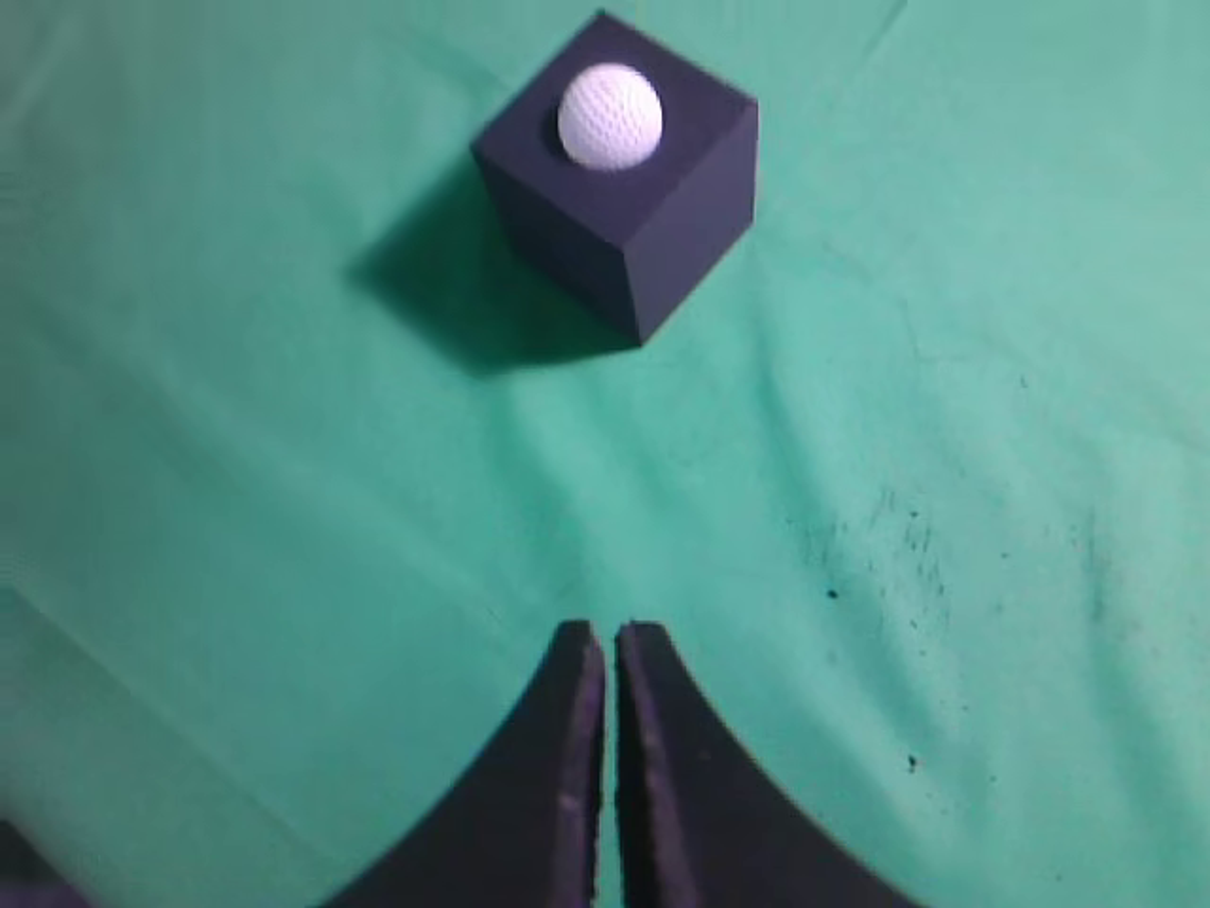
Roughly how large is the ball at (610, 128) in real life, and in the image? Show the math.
Actual size ≈ 4.3 cm
Edge pixels: (610, 63), (610, 171)
Apparent size = 171 - 63 = 108 px
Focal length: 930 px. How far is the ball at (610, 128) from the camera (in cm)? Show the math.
Distance from the camera = focal length * actual size / apparent size = 930 * 4.3 / 108 = 37.0 cm
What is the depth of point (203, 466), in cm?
42.4
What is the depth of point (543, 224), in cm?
37.9
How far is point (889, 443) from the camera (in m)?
0.389
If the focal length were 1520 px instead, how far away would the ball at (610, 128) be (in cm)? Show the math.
Distance from the camera = focal length * actual size / apparent size = 1520 * 4.3 / 108 = 60.5 cm
